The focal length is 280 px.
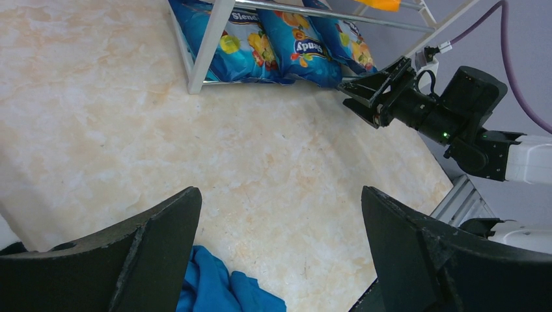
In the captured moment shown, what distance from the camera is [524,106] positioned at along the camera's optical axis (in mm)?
581

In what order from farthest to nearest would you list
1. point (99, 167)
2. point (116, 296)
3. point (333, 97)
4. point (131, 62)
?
point (333, 97) → point (131, 62) → point (99, 167) → point (116, 296)

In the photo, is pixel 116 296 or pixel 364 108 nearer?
pixel 116 296

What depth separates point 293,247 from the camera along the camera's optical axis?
1.469ft

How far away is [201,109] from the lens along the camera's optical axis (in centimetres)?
46.6

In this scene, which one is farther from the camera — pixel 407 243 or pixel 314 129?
pixel 314 129

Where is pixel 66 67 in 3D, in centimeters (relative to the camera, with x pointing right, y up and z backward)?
(-30.4, 12.5, -39.4)

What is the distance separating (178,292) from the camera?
116 mm

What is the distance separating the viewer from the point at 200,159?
0.433 m

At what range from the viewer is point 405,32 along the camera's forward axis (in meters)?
0.723

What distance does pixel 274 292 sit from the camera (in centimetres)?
40.7

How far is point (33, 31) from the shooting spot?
0.393 m

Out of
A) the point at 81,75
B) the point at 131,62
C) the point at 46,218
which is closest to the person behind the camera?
the point at 46,218

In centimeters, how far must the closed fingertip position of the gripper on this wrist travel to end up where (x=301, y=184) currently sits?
35.4

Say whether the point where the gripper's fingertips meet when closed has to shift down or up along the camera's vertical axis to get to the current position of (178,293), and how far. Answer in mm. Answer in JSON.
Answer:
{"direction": "down", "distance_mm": 39}

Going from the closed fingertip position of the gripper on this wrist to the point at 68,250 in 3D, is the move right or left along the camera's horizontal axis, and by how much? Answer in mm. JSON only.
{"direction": "left", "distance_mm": 51}

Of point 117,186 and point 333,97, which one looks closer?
point 117,186

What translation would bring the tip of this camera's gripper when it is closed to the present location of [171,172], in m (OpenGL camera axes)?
(-0.158, -0.005, -0.256)

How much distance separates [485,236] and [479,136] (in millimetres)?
163

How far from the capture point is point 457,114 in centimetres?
40.6

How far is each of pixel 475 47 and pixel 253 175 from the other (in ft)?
1.902

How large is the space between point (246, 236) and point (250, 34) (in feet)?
1.106

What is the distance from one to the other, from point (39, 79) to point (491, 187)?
94.5 centimetres

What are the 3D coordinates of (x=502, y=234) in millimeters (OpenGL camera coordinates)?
(335, -119, -420)

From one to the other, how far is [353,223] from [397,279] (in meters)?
0.434

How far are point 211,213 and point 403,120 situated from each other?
0.342 metres

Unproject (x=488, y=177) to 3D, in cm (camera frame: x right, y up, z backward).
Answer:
(29.6, -3.1, -39.6)
